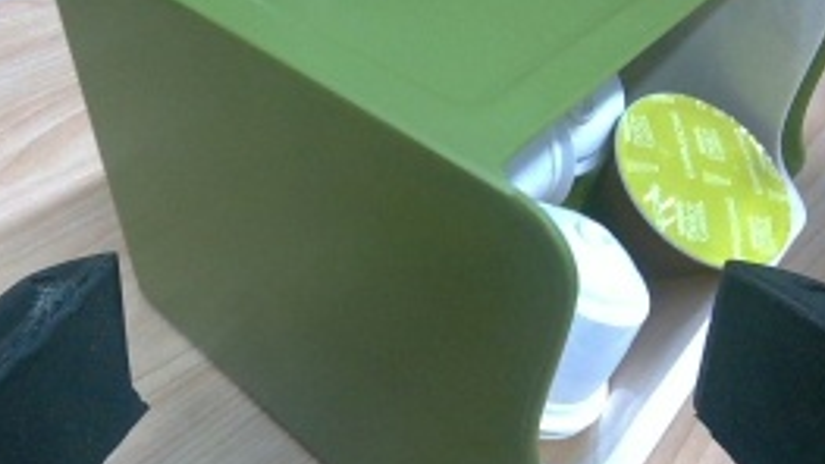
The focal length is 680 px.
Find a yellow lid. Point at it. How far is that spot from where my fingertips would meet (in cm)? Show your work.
Where the fingertips would meet: pixel (409, 315), depth: about 11.4 cm
Yellow lid: pixel (704, 183), depth: about 17.5 cm
Forward = object depth - fingertip depth = 17.5 - 11.4 = 6.1 cm
Right of the fingertips: about 8.1 cm
Down from the fingertips: about -3.0 cm
Distance = sqrt(forward^2 + right^2 + down^2) = sqrt(6.1^2 + 8.1^2 + (-3.0)^2) = 10.6 cm
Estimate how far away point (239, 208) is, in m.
0.15
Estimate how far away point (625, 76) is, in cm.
21.1
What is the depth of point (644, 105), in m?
0.18
